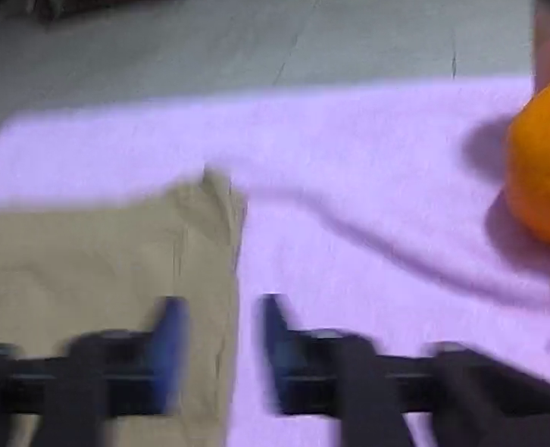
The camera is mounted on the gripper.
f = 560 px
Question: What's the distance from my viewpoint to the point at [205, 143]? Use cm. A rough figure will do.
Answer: 49 cm from the camera.

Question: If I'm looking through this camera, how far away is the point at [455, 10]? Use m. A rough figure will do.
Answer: Depth: 1.37 m.

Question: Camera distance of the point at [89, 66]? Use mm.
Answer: Roughly 1894 mm from the viewpoint.

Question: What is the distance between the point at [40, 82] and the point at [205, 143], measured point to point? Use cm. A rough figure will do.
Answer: Somewhere around 175 cm.

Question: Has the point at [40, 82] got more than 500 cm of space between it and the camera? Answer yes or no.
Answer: no

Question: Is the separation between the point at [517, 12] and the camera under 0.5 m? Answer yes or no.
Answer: no

